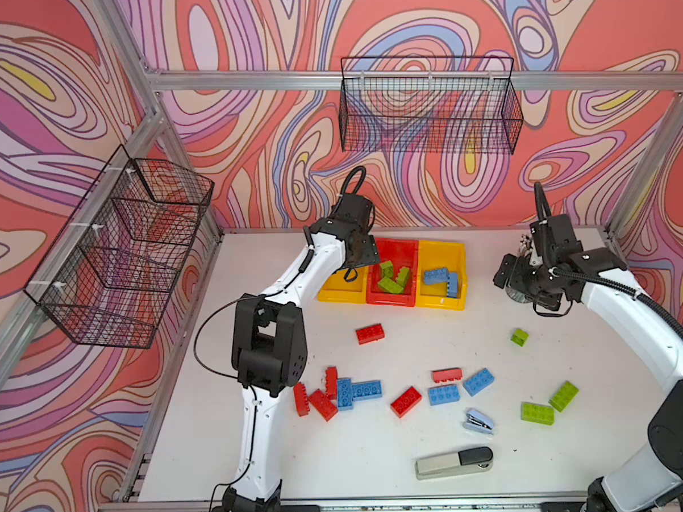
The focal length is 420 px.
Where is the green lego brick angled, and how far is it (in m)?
(566, 393), 0.895 m
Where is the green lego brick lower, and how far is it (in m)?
(541, 415), 0.867 m
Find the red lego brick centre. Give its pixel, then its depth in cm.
(409, 399), 89.3 cm
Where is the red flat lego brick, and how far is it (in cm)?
(443, 375), 92.5 cm
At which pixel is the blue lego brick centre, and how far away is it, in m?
(444, 394), 0.902 m
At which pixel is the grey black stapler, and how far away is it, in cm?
(478, 458), 78.0 cm
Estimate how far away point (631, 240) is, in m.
1.214
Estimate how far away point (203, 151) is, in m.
1.077
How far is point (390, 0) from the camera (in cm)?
84.5
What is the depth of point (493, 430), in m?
0.859
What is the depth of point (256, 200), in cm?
121.0
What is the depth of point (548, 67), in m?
0.946
